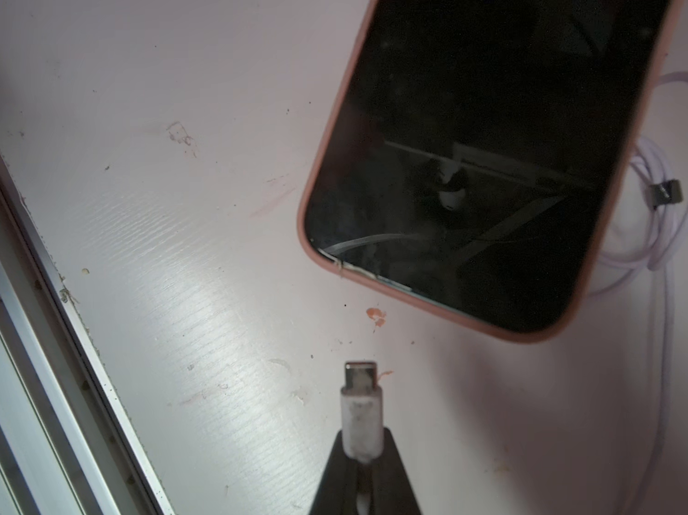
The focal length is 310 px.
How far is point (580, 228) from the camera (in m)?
0.073
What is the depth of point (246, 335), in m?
0.193
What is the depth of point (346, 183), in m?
0.085
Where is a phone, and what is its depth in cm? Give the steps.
Location: (468, 171)
Edges: (342, 85), (621, 179)
Span in pixels = √((621 − 342)² + (179 − 85)²) = 294 px
Physical span ≈ 7.4 cm
Depth = focal length × physical span ÷ span in pixels = 310 × 7.4 ÷ 294 = 7.8 cm
